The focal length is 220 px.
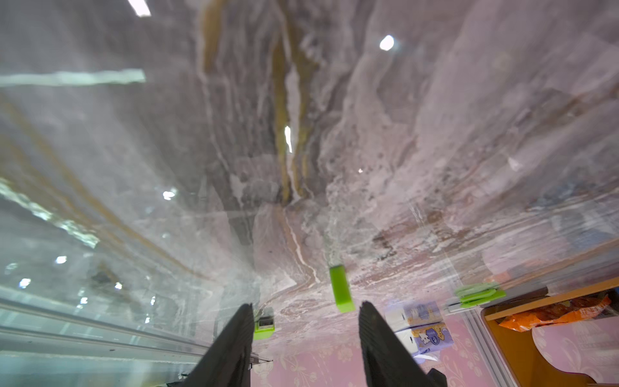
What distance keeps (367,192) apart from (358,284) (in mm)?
104

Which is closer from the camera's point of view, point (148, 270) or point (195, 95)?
point (195, 95)

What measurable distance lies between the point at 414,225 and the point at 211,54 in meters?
0.09

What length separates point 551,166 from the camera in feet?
0.24

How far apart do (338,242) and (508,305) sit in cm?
59.9

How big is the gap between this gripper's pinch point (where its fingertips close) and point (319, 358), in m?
0.81

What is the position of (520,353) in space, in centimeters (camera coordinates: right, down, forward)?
(46.0, 33.0, 46.6)

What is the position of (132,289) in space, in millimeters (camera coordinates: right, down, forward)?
(-75, 40, 93)

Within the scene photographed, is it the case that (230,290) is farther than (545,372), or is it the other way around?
(545,372)

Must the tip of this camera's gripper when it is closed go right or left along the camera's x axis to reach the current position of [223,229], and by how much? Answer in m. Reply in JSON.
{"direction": "left", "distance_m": 0.027}

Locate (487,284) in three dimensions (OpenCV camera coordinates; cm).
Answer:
(21.3, 10.4, 25.5)

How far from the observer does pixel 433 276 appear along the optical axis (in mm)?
171

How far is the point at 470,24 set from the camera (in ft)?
0.12

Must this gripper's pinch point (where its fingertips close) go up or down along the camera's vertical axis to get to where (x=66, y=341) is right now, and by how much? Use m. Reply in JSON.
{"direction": "down", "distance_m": 0.033}

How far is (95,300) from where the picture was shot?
0.10 meters

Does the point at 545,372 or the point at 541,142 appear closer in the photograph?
the point at 541,142

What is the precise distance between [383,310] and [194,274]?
10.09 inches

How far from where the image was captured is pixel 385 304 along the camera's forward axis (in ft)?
0.78

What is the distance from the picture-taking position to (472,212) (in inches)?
3.60

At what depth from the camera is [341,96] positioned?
0.04 metres

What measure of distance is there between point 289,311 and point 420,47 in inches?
7.37

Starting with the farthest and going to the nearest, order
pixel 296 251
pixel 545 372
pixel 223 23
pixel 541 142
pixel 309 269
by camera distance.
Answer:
1. pixel 545 372
2. pixel 309 269
3. pixel 296 251
4. pixel 541 142
5. pixel 223 23

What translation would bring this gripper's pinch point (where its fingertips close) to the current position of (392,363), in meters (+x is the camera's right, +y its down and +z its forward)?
(0.025, -0.004, -0.033)

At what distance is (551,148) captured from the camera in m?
0.07

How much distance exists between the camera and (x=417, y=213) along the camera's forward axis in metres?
0.08

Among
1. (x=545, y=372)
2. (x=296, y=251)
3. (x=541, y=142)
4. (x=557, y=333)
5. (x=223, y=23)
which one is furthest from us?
(x=557, y=333)

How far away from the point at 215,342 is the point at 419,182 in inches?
3.22
